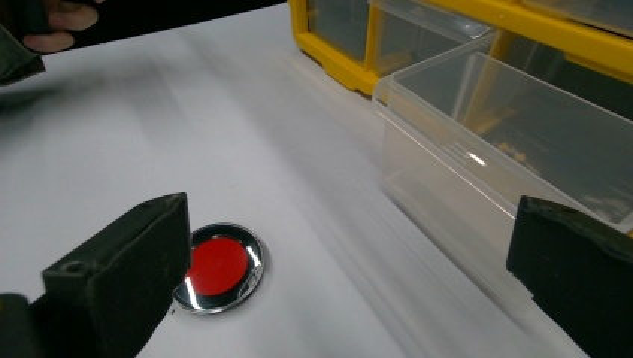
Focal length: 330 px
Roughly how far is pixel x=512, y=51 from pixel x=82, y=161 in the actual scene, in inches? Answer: About 13.7 inches.
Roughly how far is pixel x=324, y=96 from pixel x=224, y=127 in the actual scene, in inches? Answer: About 4.3 inches.
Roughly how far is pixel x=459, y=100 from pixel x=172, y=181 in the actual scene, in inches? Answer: About 8.8 inches.
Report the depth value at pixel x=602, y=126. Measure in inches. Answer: About 6.1 inches.
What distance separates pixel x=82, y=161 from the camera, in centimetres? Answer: About 28.3 centimetres.
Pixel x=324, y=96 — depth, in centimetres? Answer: About 34.3 centimetres.
